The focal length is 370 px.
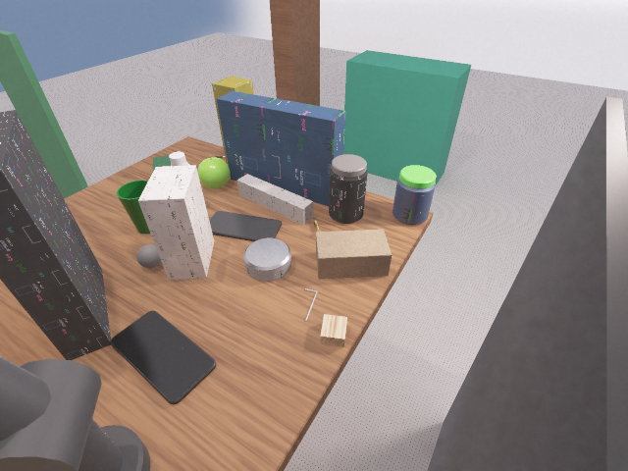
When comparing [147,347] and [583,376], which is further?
[147,347]

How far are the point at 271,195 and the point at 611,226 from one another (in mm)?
592

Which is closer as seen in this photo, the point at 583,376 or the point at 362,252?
the point at 583,376

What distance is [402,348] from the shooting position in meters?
1.486

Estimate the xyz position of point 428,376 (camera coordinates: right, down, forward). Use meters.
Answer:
(0.436, 0.537, 1.394)

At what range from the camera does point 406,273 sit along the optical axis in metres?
1.811

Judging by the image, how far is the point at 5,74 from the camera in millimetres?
1770

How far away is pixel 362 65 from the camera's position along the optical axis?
2.145 meters

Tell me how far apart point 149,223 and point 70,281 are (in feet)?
0.470

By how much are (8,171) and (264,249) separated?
37.5 centimetres

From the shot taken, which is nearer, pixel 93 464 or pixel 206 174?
pixel 93 464

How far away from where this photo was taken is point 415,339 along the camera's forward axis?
4.990 feet

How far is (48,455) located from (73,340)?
272 mm

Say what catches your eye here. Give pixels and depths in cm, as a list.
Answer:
- ball [148, 256]: 65.0 cm
- box [282, 142]: 77.6 cm

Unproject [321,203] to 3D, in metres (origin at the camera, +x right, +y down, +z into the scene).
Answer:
(0.017, -0.072, 0.827)

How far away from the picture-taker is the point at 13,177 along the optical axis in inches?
15.21

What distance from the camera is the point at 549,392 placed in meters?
0.296

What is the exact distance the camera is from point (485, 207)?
223.0 centimetres
